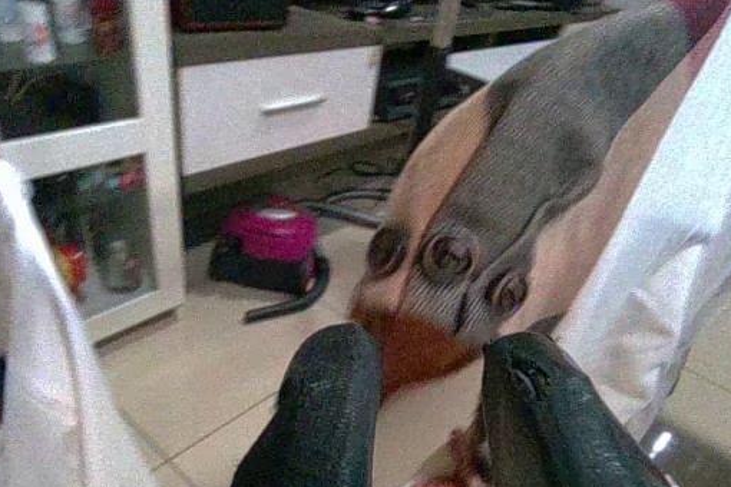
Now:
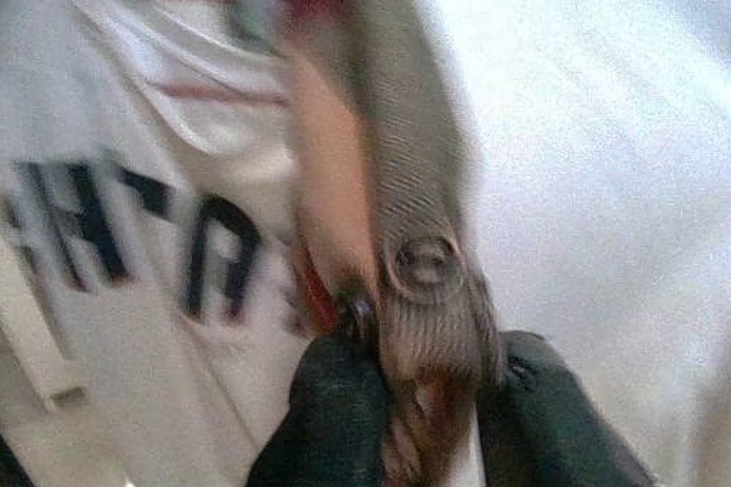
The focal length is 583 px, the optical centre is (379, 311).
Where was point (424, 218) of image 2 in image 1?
moved
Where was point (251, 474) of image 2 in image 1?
on the gripper
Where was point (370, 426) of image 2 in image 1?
on the gripper
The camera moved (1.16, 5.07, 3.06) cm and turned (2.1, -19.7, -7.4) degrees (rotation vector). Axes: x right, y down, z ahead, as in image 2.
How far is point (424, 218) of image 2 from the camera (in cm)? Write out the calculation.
In image 1: it moved, so can't triangulate
Estimated depth ≈ 8.6 cm
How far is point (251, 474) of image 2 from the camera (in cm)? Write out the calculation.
In image 1: it moves with the camera, so can't triangulate
Estimated depth ≈ 6.7 cm
